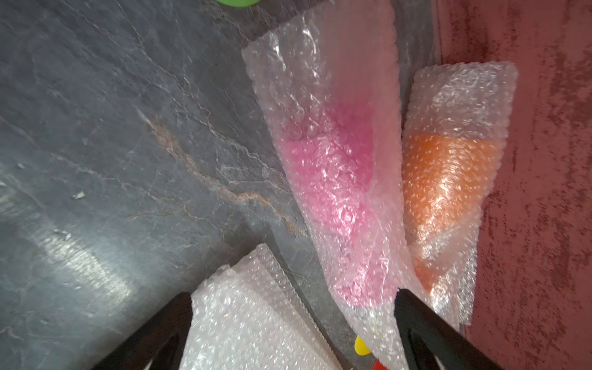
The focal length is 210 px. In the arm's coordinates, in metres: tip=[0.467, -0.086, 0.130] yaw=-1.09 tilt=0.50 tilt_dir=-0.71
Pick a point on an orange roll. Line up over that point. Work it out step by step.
Orange roll: pixel (446, 180)
Spot straight below the gripper: (237, 208)
Error right in the image ≈ 0.187 m
Error up in the image ≈ 0.020 m
Image right, in the arm's axes = (cos(yaw), sin(yaw)) = (cos(-1.09), sin(-1.09)) = (0.462, -0.887)
Image up, in the arm's axes = (-sin(yaw), cos(yaw)) = (0.887, 0.462)
Move = error right × image right + error up × image up = 0.187 × (0.462, -0.887) + 0.020 × (0.887, 0.462) = (0.104, -0.157) m
New position = tip + move = (0.467, -0.086) + (0.104, -0.157) = (0.571, -0.243) m
Distance to move = √(0.104² + (-0.157)²) = 0.188 m
Lined up to begin with (within 0.02 m)? 0.188 ≥ 0.02, so no
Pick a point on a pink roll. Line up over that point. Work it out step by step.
Pink roll: pixel (332, 192)
Spot straight below the gripper: (237, 208)
Error right in the image ≈ 0.050 m
Error up in the image ≈ 0.029 m
Image right, in the arm's axes = (cos(yaw), sin(yaw)) = (cos(-1.09), sin(-1.09)) = (0.462, -0.887)
Image up, in the arm's axes = (-sin(yaw), cos(yaw)) = (0.887, 0.462)
Move = error right × image right + error up × image up = 0.050 × (0.462, -0.887) + 0.029 × (0.887, 0.462) = (0.049, -0.031) m
New position = tip + move = (0.467, -0.086) + (0.049, -0.031) = (0.516, -0.117) m
Distance to move = √(0.049² + (-0.031)²) = 0.058 m
Lined up to begin with (within 0.02 m)? 0.058 ≥ 0.02, so no
